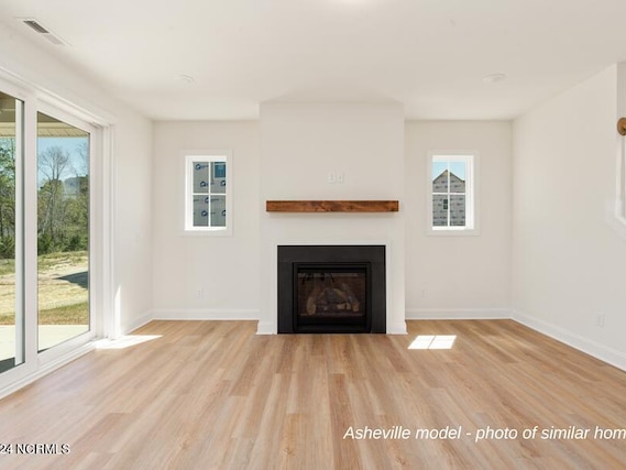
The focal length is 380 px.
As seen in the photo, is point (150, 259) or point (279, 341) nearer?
point (279, 341)

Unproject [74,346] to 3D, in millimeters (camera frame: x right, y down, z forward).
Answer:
(-2168, 1011, 3537)

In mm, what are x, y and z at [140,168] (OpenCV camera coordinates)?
(-2016, -771, 4527)

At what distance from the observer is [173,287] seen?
486 cm

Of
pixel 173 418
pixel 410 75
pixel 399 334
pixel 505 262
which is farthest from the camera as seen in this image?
pixel 505 262

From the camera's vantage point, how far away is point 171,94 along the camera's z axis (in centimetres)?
385

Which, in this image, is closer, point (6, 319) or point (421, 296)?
point (6, 319)

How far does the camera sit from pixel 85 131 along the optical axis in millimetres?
3751

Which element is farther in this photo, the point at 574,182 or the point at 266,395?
the point at 574,182

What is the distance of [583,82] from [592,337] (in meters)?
2.31

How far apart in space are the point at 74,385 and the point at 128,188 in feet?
7.20

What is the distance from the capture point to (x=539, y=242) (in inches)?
163

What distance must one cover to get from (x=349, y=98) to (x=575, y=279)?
2809mm

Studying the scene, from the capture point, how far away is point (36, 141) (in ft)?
9.75

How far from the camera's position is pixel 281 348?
3582 mm

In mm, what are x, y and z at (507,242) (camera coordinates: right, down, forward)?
(2463, 98, 4761)

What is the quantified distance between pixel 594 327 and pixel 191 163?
4.65 m

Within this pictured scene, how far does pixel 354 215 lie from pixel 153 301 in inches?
109

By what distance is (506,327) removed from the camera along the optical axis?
4272 millimetres

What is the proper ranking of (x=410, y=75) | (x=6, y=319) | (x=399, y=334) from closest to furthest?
(x=6, y=319), (x=410, y=75), (x=399, y=334)

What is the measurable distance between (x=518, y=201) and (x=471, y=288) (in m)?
1.21

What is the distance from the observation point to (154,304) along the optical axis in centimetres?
487

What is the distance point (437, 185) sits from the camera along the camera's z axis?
4829 millimetres
